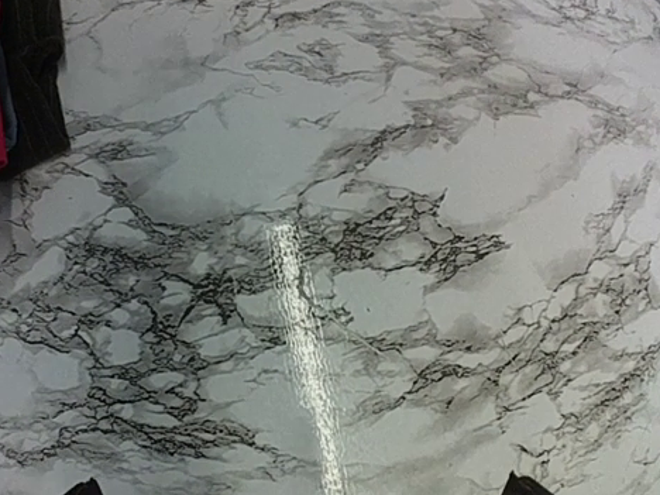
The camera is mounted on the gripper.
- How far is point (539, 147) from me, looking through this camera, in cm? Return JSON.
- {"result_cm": 34.1}
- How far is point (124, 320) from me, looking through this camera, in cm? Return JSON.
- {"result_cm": 25.7}
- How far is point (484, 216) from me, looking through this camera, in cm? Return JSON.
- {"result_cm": 31.4}
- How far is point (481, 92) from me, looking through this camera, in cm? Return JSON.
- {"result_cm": 34.6}
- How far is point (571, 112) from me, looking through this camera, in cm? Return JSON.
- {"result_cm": 35.9}
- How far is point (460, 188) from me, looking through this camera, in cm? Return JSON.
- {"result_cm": 31.7}
